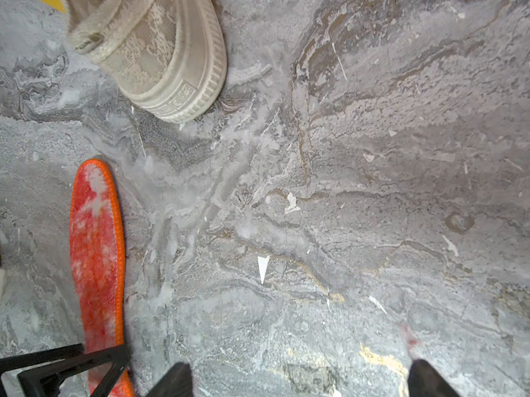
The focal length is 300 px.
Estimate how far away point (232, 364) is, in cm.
23.4
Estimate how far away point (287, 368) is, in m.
0.216
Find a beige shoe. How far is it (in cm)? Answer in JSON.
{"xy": [149, 26], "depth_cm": 18.6}
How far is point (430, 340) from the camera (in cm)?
17.9
